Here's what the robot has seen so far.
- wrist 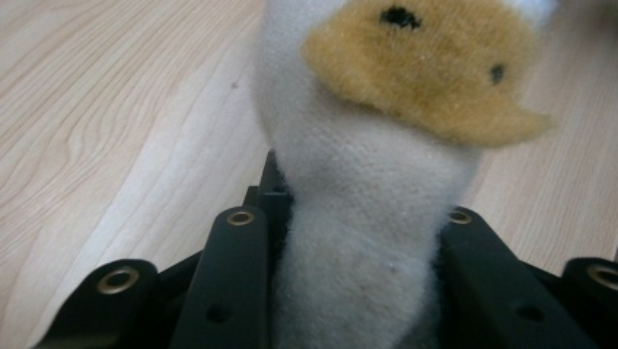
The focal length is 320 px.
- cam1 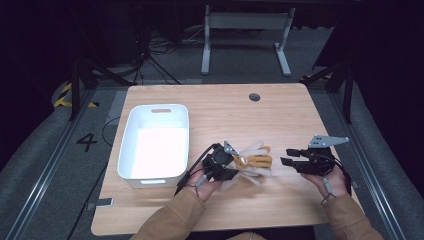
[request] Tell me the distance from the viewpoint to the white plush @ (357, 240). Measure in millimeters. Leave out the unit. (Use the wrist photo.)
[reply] 61
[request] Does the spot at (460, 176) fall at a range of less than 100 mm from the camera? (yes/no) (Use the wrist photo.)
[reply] Yes
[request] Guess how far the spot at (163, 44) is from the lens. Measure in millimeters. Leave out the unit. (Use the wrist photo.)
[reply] 192
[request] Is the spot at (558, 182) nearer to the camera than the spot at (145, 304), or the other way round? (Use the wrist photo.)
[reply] spot at (145, 304)
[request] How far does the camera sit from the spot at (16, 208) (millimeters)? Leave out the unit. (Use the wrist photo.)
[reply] 153
